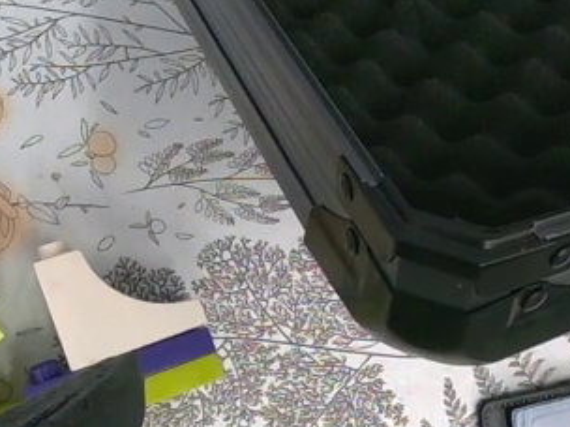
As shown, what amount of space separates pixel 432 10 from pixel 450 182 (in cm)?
7.6

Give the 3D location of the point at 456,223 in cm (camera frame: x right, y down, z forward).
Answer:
(3.2, 0.2, 14.9)

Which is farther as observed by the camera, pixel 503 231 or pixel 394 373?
pixel 394 373

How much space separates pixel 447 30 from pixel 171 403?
0.173m

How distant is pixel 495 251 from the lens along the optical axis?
0.477 ft

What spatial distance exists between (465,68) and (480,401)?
0.582 ft

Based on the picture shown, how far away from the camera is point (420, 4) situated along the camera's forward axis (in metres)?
0.244

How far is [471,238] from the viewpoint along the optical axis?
0.481 ft

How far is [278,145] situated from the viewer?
8.03 inches

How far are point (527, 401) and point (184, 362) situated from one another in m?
0.160

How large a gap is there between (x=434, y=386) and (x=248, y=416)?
0.082 meters

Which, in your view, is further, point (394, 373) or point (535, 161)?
point (394, 373)

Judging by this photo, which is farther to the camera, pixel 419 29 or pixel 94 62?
pixel 94 62

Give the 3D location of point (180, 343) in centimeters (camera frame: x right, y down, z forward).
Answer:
(-3.5, 4.5, 28.4)

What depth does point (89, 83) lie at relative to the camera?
31.8 cm

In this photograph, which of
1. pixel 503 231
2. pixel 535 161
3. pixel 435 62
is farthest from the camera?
pixel 435 62

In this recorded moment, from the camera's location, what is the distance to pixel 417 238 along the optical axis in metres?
0.149

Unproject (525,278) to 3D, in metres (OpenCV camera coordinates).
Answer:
(0.047, 0.013, 0.153)

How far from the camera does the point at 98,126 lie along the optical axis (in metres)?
0.317

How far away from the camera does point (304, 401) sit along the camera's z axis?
326mm

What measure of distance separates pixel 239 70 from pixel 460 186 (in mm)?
70

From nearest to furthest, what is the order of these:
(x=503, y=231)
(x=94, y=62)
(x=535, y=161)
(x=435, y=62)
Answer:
(x=503, y=231)
(x=535, y=161)
(x=435, y=62)
(x=94, y=62)

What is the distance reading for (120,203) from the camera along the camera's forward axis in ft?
1.036
